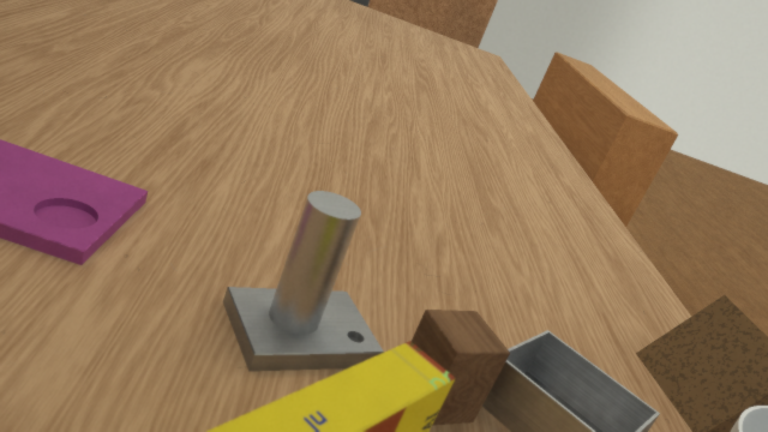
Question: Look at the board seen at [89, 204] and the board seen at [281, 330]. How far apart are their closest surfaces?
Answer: 6.8 centimetres

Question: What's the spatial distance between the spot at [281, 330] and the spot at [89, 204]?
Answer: 12.9 centimetres

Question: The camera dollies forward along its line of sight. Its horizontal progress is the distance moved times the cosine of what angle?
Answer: 23 deg

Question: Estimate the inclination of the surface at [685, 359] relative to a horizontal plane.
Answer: 58 deg

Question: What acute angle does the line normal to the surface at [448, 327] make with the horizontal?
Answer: 89 deg

